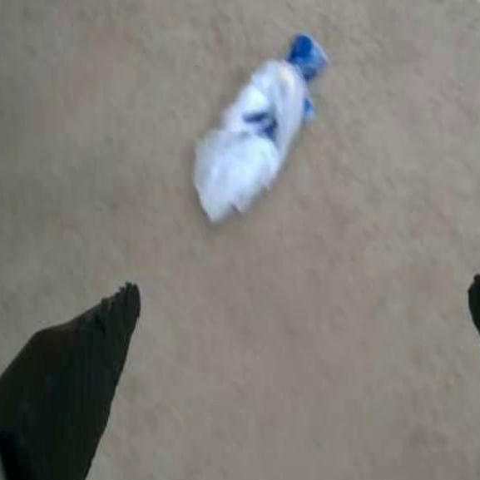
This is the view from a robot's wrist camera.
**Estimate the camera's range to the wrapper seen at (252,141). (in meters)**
0.393 meters

